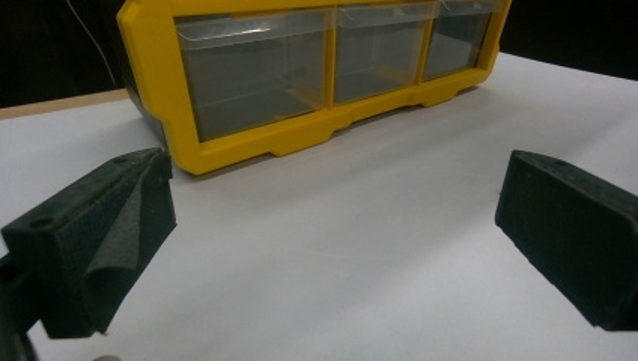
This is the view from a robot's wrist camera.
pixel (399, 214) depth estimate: 8.5 inches.
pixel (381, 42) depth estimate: 11.5 inches.
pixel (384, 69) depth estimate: 12.2 inches.
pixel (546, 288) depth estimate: 6.7 inches.
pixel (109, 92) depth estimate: 14.8 inches.
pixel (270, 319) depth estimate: 6.0 inches.
